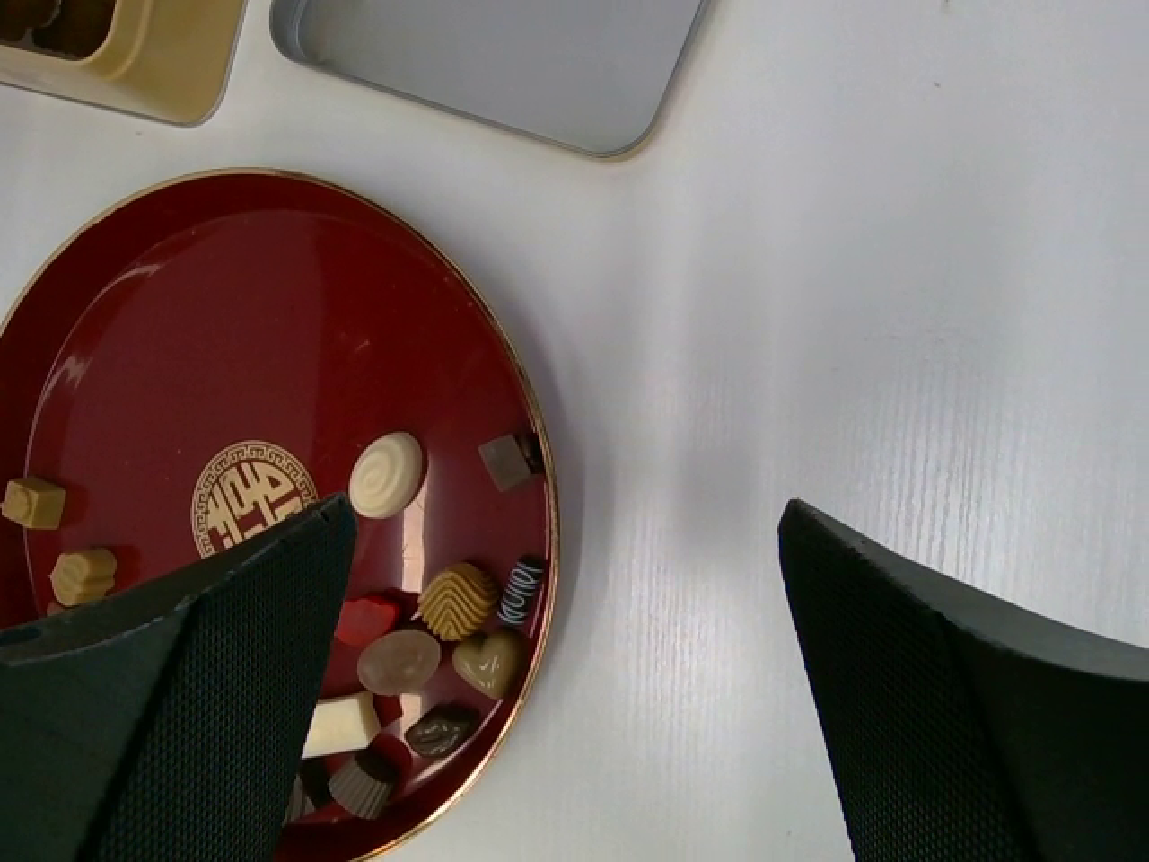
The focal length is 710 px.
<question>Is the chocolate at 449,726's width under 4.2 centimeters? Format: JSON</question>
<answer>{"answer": true}</answer>
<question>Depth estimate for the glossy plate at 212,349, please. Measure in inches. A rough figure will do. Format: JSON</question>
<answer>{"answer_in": 13}</answer>
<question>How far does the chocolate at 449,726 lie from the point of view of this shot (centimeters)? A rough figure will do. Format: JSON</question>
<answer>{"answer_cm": 28}</answer>
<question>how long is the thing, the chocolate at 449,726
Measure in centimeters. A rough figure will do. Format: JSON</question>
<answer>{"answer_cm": 3}</answer>
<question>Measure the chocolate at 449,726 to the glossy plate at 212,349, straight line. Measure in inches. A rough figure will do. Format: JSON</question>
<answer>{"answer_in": 8}</answer>
